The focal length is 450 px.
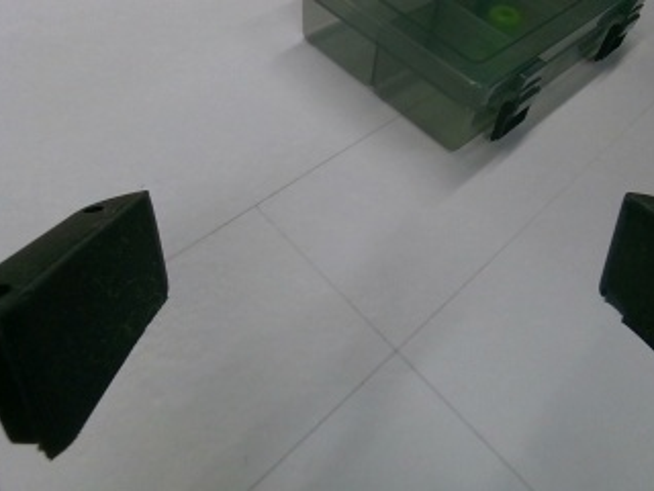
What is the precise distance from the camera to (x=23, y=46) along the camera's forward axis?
26.1 centimetres

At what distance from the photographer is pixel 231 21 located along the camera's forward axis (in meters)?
0.285

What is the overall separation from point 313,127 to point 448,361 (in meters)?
0.139

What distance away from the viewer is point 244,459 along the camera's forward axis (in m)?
0.155

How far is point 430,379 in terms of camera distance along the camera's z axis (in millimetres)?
172

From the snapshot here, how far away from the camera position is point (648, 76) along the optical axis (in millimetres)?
282

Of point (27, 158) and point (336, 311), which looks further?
point (27, 158)

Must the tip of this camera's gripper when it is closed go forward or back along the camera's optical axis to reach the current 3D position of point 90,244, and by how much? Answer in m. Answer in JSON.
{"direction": "back", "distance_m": 0.036}

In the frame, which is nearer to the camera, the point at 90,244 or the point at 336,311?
the point at 90,244

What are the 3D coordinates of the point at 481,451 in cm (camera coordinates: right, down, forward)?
(5.7, 7.6, 16.0)

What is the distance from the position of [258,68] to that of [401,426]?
8.27 inches

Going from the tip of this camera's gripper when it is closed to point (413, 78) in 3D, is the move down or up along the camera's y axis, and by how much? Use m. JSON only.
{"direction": "up", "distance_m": 0.081}

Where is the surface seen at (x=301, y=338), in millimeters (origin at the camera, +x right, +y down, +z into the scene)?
(-10, 37, 179)

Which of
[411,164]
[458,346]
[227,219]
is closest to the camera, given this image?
[458,346]

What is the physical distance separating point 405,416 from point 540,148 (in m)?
0.168

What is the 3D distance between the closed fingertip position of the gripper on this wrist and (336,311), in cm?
8.5

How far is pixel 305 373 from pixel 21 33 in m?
0.258

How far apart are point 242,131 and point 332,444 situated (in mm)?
159

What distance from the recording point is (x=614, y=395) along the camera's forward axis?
0.564 feet

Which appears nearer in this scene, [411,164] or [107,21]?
[411,164]

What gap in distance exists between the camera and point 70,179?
0.214 m

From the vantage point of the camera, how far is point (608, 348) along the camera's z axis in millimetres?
182

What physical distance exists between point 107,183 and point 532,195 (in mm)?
210

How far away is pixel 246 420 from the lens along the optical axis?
162 mm

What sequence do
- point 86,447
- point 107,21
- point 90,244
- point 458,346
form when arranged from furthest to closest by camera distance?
1. point 107,21
2. point 458,346
3. point 86,447
4. point 90,244

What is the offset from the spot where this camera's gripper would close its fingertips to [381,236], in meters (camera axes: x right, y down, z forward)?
(0.014, 0.000, 0.099)

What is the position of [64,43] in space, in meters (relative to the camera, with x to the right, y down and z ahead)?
(-0.151, -0.116, 0.264)
